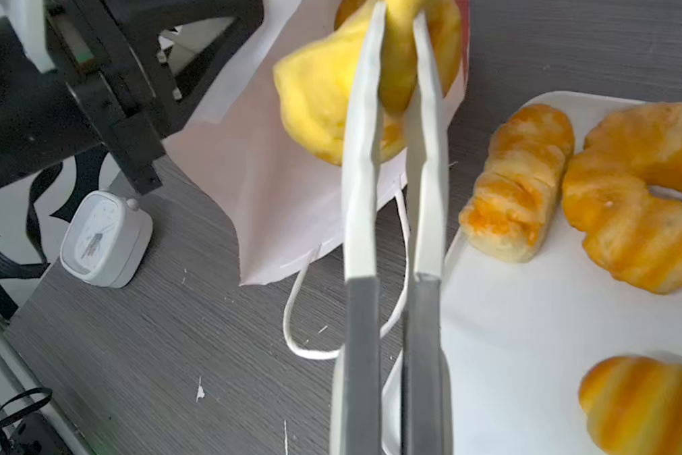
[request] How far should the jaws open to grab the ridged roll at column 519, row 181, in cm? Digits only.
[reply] 5.7
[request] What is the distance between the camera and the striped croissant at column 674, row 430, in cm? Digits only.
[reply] 22.7
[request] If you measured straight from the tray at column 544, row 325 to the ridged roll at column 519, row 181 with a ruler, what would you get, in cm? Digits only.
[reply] 9.7
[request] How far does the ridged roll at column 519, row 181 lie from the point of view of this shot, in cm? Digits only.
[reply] 32.1
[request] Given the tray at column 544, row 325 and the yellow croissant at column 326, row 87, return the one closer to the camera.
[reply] yellow croissant
